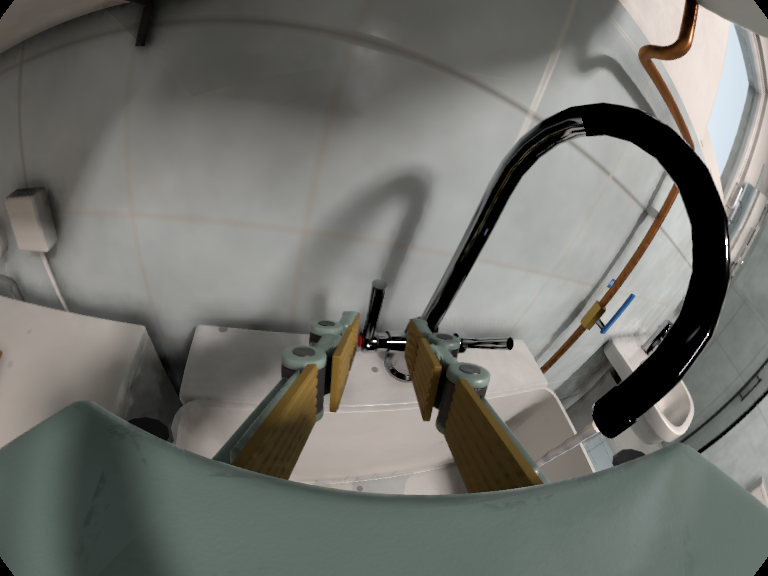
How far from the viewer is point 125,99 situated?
5.49 inches

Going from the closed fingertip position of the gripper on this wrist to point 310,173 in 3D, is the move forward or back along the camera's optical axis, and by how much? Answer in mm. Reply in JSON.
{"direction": "forward", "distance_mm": 51}

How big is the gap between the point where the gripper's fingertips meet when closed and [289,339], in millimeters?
196

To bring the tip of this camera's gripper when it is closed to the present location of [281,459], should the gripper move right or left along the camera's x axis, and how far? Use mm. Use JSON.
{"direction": "left", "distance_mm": 32}

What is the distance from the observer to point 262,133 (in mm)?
210

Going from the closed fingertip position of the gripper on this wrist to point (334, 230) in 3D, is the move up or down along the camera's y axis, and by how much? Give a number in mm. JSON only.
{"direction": "up", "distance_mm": 102}

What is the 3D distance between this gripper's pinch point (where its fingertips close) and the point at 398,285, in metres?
0.18

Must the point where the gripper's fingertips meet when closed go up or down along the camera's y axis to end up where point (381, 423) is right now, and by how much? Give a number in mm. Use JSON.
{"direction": "down", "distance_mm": 132}

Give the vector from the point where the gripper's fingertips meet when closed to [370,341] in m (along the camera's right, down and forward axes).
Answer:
(-0.014, 0.019, 0.111)

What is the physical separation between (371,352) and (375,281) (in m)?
0.09

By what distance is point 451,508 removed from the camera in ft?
0.08

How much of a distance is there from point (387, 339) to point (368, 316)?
0.153 feet

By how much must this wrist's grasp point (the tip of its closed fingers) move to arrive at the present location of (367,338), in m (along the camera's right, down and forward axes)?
(-0.017, 0.015, 0.111)

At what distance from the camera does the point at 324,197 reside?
0.874ft

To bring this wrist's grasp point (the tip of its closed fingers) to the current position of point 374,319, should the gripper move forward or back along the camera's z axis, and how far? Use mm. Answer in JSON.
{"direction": "forward", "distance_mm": 92}

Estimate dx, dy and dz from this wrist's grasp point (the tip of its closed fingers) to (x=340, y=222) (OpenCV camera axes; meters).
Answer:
(-0.045, -0.109, 0.093)

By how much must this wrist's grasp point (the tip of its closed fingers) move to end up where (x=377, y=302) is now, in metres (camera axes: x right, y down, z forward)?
(-0.005, -0.026, 0.076)

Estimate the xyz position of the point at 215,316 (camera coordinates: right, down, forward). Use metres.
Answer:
(-0.227, 0.038, 0.333)

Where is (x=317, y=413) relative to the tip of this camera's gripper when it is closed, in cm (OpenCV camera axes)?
(-3.0, 1.8, -7.5)
